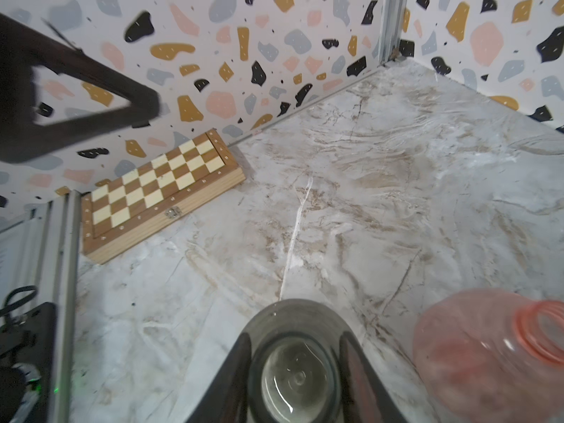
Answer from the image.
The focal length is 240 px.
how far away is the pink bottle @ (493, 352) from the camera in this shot about 13.2 cm
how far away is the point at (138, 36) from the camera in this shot about 37.2 cm
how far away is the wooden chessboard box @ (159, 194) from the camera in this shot about 37.4 cm
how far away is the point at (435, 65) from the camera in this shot about 48.0 cm
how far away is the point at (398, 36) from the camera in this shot about 52.2 cm
